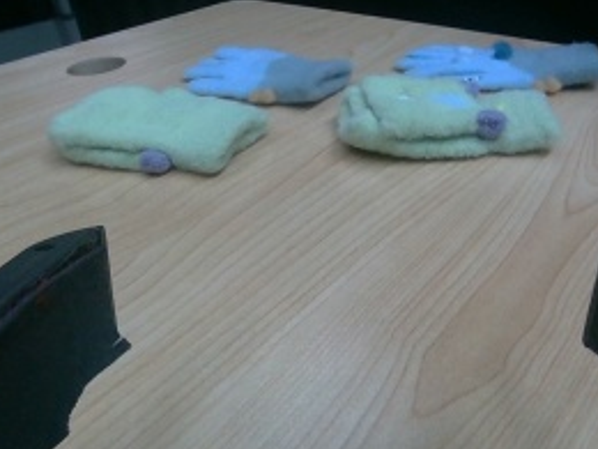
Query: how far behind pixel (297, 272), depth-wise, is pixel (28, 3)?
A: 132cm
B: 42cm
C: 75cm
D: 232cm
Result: A
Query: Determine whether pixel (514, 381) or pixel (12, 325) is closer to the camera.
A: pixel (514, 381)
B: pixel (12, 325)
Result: B
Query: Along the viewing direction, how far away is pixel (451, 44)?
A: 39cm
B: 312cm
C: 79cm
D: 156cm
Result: A
